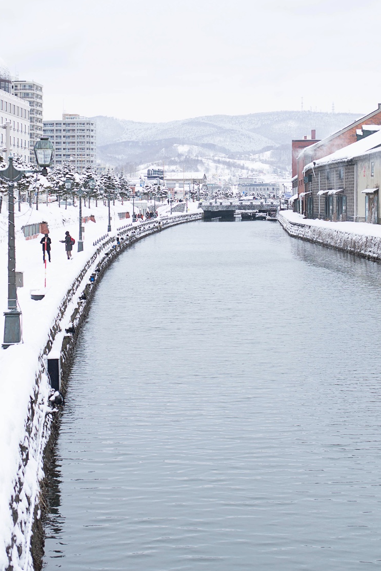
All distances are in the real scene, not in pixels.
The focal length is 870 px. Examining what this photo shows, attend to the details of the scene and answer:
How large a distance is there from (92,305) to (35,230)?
34.6 metres

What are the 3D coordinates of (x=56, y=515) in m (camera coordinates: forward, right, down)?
(13.80, -2.06, 3.52)

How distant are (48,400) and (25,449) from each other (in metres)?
5.98

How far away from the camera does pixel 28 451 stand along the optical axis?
43.6ft

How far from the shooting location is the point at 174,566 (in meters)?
11.8

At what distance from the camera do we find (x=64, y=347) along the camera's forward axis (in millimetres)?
24934

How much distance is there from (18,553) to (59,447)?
7.00 meters

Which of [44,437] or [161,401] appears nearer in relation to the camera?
[44,437]

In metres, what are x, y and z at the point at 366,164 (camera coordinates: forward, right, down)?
(77.94, 16.06, -11.02)

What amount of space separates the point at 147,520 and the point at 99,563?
1.38 metres

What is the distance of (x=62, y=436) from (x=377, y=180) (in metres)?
60.3

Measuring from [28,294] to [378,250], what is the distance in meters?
34.8

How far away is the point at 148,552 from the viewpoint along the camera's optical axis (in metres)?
12.2

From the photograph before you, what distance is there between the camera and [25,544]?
1113 cm

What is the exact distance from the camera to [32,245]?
2544 inches

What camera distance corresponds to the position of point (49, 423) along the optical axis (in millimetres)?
17947

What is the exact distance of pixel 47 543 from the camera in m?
12.8

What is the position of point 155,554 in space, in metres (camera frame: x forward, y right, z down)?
(12.12, -0.47, 3.62)

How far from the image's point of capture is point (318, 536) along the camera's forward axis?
1249 cm
